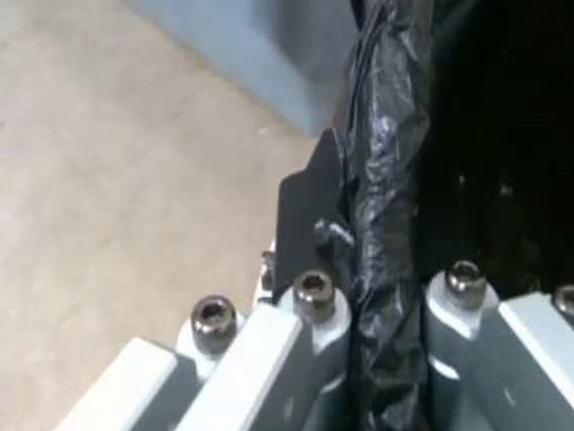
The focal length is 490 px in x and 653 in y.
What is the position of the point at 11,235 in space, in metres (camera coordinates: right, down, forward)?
(-0.317, 0.017, 0.573)

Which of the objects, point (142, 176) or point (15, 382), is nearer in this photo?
point (15, 382)

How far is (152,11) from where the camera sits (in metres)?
0.553

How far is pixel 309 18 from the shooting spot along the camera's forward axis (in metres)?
0.409

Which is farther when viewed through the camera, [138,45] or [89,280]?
[138,45]

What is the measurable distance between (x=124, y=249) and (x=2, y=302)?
133 millimetres

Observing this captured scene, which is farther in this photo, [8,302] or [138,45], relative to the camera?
[138,45]

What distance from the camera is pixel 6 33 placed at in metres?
0.764

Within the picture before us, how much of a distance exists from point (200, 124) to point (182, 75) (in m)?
0.079

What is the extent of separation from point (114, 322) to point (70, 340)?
0.146 ft

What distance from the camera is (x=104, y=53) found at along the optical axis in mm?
705

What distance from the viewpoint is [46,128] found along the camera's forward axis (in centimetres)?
65.1

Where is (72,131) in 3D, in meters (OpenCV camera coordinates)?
(-0.278, -0.082, 0.640)

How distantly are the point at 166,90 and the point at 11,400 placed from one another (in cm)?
32.5

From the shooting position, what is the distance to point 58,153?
62.5cm

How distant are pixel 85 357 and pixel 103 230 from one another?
116mm

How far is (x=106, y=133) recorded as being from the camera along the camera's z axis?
2.060 ft

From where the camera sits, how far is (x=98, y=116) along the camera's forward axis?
64.7 cm

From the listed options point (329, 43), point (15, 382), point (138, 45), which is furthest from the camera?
point (138, 45)

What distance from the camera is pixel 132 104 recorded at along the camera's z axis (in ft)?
2.123

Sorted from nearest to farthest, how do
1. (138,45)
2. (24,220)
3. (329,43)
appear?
(329,43) < (24,220) < (138,45)

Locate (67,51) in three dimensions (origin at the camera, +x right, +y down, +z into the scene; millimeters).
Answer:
(-322, -181, 719)

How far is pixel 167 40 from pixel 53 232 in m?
0.253
